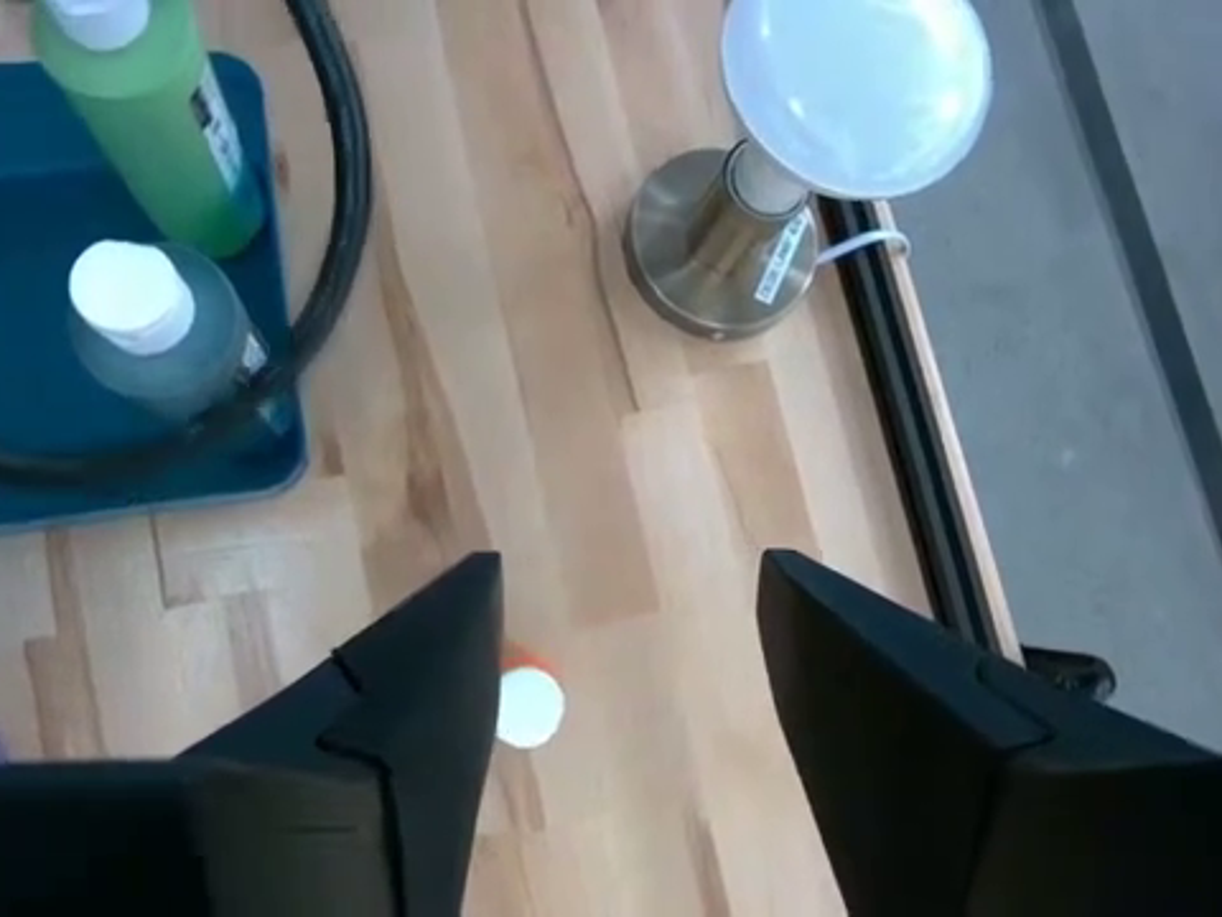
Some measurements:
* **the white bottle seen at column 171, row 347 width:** 5 centimetres.
